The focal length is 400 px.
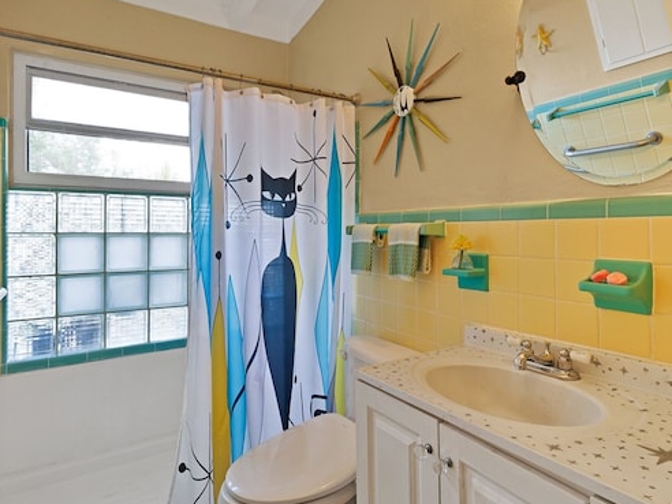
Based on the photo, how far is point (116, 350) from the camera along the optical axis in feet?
7.17

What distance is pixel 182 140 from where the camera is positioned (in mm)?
2355

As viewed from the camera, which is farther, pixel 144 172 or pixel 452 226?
pixel 144 172

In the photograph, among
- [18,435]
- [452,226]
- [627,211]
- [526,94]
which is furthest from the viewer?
[18,435]

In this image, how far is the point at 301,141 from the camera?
1.81 meters

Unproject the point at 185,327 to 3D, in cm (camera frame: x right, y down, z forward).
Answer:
(-90, 44, 239)

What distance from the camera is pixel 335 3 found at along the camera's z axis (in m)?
2.11

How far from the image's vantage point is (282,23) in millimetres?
2502

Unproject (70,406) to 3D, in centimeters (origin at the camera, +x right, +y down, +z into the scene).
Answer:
(-136, 79, 207)

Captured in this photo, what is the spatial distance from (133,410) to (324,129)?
1825 millimetres

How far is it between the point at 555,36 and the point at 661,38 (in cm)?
28

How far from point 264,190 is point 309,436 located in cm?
100

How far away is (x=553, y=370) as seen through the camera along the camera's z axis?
3.59ft

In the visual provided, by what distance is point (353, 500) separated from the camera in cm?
132

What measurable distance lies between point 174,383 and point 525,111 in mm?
2222

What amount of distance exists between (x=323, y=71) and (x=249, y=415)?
183 centimetres

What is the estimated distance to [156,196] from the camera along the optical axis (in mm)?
2280

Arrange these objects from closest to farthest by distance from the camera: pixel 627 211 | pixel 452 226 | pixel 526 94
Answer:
pixel 627 211 < pixel 526 94 < pixel 452 226

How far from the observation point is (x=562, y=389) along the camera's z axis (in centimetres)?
105

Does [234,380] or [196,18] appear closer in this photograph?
[234,380]

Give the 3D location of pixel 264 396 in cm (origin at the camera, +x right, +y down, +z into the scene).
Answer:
(-31, 62, 173)

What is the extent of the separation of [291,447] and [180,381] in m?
1.17

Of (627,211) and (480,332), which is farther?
(480,332)
